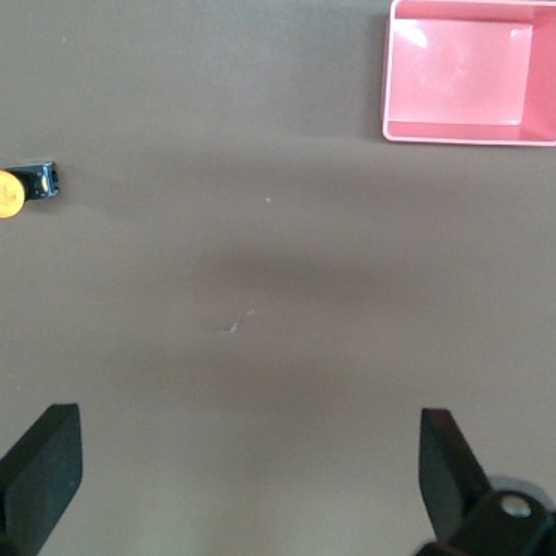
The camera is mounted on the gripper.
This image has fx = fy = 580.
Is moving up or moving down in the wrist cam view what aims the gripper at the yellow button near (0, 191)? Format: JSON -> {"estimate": "up"}
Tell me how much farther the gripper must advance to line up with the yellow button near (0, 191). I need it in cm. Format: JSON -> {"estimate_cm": 30.6}
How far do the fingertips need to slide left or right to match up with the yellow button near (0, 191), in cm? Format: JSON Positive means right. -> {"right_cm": -22.2}
